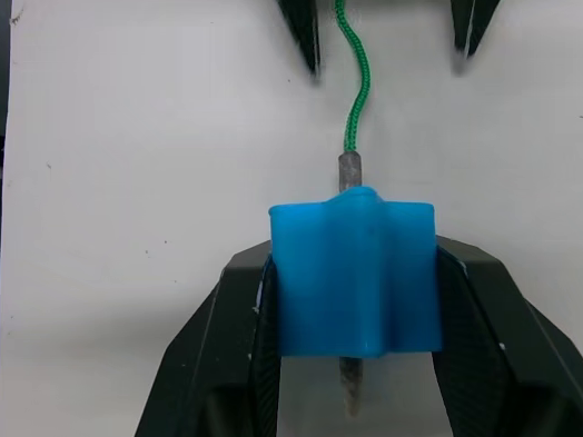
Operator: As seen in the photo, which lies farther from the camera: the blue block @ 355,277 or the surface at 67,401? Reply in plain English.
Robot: The surface at 67,401.
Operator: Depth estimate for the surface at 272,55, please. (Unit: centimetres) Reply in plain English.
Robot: Depth: 11.5 cm.
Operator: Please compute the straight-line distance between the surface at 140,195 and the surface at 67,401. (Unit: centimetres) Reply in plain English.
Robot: Best guess: 4.9 cm.
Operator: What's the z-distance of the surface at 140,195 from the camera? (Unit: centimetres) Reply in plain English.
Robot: 10.7 cm.
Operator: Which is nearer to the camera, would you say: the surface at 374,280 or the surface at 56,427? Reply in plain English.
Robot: Pretty sure it's the surface at 374,280.
